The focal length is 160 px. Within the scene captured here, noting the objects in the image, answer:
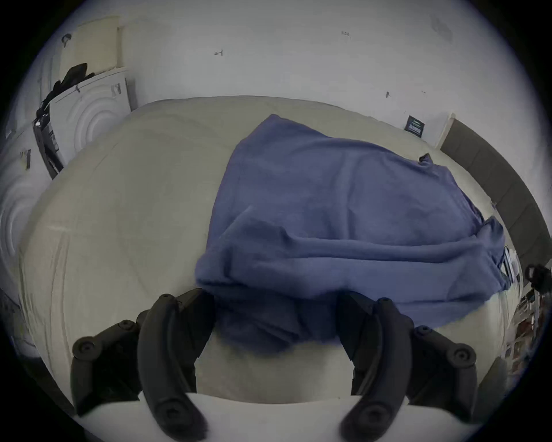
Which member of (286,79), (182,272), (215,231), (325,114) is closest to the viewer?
(182,272)

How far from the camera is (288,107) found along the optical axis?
1.583ft

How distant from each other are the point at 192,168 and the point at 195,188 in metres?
0.04

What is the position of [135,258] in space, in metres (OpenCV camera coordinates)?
(-0.127, 0.033, 0.109)

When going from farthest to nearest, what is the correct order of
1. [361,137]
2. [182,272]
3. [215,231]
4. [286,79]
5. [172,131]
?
[286,79], [361,137], [172,131], [215,231], [182,272]

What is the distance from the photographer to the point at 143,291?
0.09 metres

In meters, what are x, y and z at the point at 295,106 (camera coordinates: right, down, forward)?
(0.071, -0.425, 0.507)

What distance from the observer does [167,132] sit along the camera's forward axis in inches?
10.69

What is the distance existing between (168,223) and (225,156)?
0.12 metres

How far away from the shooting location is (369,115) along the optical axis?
74.7cm

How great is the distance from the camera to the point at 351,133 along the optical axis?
359mm

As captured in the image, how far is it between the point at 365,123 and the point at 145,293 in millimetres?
798

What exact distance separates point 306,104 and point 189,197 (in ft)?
2.30

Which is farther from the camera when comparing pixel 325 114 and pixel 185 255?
pixel 325 114

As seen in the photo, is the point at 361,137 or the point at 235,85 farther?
the point at 235,85

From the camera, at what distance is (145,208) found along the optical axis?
14.3cm

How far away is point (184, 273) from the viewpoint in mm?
111

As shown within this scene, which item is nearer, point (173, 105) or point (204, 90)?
point (173, 105)

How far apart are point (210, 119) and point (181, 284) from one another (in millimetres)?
378

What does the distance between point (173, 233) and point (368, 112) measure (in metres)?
1.11

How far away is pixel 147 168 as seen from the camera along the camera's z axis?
0.612 feet

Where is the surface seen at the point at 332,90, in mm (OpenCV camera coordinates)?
(308, -721, 672)

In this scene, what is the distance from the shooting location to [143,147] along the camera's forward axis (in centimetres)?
23.1
